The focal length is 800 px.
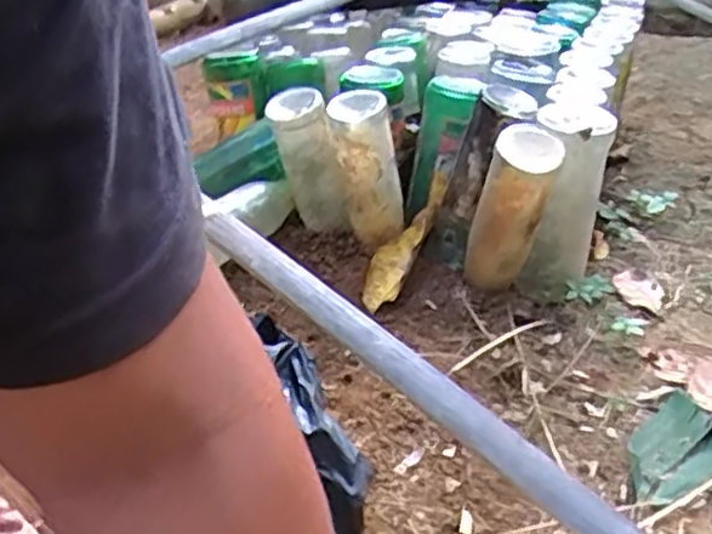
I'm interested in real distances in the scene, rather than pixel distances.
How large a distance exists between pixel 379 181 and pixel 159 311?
0.585m

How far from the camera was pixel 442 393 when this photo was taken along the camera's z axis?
1.870 feet

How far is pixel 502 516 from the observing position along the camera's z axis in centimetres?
57.6

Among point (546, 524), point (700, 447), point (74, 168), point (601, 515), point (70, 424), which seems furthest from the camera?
point (700, 447)

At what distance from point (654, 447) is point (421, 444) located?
18.2 centimetres

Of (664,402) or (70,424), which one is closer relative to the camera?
(70,424)

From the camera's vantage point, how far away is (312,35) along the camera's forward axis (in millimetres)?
1079

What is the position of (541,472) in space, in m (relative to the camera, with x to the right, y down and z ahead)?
(0.121, 0.134, 0.521)

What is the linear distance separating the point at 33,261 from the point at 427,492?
0.455 meters

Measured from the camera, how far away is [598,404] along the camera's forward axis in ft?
2.216

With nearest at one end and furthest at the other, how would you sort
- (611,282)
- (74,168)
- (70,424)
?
(74,168), (70,424), (611,282)

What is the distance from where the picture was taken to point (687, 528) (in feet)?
1.849

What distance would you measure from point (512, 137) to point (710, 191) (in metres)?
0.468

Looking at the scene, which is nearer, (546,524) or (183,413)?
(183,413)

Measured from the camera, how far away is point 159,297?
22.7 cm

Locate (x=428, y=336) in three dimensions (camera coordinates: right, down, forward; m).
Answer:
(0.070, 0.067, 0.765)

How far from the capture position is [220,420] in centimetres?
24.9

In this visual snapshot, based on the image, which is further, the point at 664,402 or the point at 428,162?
the point at 428,162

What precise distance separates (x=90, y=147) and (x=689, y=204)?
3.079ft

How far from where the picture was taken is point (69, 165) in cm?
19.7

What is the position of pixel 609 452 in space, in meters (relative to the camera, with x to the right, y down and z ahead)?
(0.198, 0.145, 0.626)

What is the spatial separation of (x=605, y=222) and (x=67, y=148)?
821 millimetres

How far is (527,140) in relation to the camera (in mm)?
692
